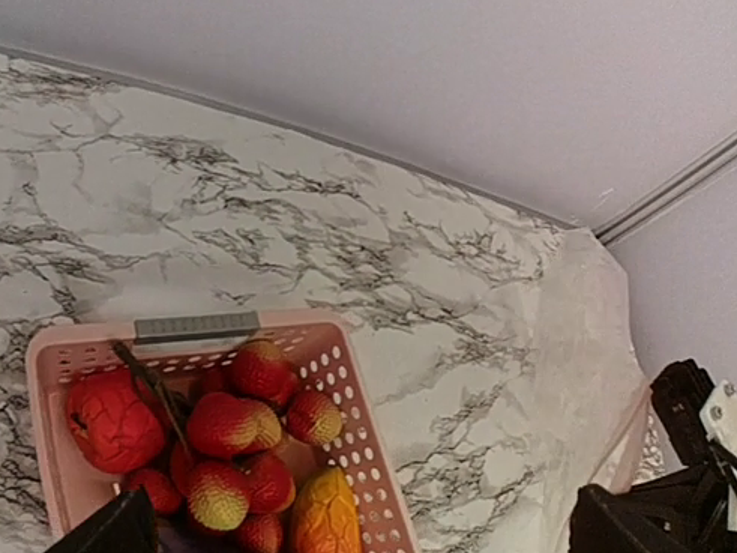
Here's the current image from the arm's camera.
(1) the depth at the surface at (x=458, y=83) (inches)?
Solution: ~21.6 in
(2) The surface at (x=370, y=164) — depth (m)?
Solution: ~0.588 m
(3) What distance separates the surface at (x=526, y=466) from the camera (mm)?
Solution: ~504 mm
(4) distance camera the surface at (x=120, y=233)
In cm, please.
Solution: ~37.3 cm
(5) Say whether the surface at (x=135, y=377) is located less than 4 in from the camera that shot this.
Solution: no
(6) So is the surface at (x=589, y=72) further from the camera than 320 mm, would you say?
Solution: yes
